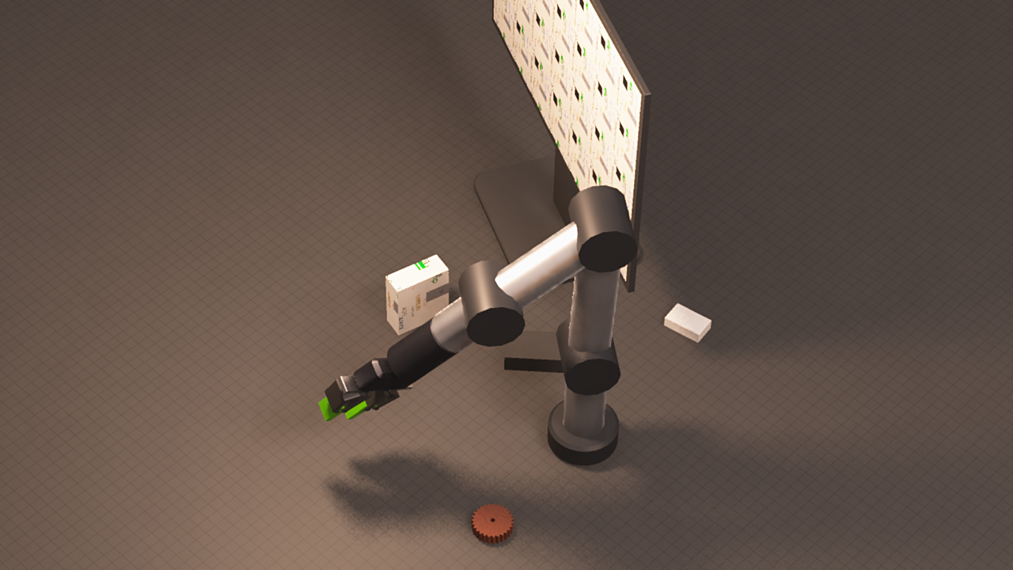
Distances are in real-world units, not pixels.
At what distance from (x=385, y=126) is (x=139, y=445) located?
0.624 m

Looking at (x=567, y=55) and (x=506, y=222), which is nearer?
(x=567, y=55)

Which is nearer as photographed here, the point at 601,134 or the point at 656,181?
the point at 601,134

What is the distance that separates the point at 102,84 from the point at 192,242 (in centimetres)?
33.8

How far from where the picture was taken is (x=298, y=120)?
310.1cm

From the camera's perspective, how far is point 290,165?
3.042 meters

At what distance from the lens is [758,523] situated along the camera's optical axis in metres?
2.650

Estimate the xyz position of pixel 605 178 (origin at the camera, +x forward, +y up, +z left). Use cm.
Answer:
(269.4, 12.7, -11.8)

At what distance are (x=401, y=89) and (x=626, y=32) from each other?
1.123 ft

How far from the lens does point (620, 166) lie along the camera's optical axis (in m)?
2.624

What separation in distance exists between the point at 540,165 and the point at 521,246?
6.05 inches

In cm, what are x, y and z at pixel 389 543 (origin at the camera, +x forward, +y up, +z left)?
(262.2, -30.0, 13.5)

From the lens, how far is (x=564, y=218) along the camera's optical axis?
116.34 inches

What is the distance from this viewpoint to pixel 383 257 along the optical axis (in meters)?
2.929

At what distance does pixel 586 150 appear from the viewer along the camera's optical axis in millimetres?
2745

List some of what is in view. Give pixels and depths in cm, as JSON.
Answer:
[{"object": "box", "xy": [416, 294], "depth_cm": 280.2}, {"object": "gear", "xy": [492, 523], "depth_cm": 262.6}]

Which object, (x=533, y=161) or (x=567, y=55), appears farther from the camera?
(x=533, y=161)

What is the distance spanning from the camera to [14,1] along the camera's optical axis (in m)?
3.259
